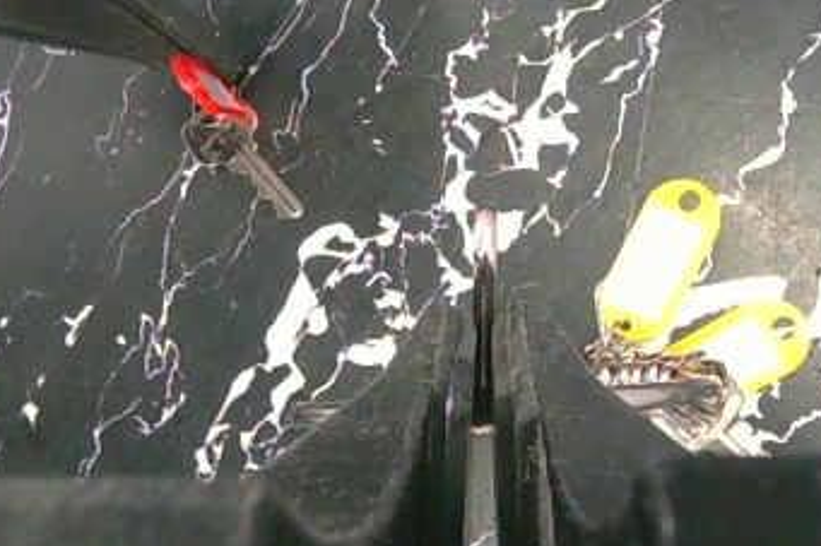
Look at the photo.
Q: Across the image, toward the yellow-tagged key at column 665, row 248, which way does the red tag need to go? Left or right?
A: right
Q: Would you say the yellow-tagged key is wider than 10 millimetres? Answer yes or no.
A: yes
Q: To be placed on the red tag, does the yellow-tagged key have to go down or up in the frame?
A: up
